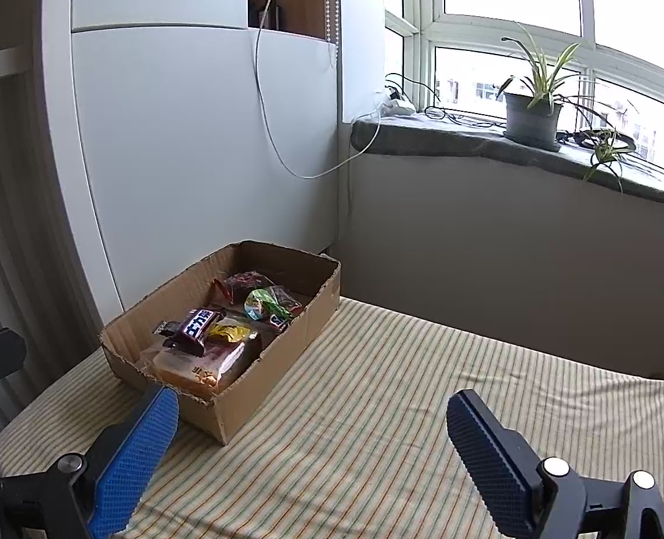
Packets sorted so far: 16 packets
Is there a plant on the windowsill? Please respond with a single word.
Yes
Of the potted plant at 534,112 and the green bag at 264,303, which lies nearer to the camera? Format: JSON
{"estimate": "green bag"}
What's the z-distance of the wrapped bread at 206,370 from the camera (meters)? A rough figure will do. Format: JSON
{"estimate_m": 0.30}
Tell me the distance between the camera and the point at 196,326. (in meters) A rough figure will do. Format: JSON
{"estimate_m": 0.33}
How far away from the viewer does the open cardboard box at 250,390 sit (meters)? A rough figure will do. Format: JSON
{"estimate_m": 0.29}
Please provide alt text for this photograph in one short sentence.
An open cardboard box of packaged snacks rests on a striped cloth near a window.
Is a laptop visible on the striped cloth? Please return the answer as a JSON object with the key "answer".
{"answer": "no"}
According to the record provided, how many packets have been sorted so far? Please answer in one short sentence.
A total of 16 packets have been sorted so far.
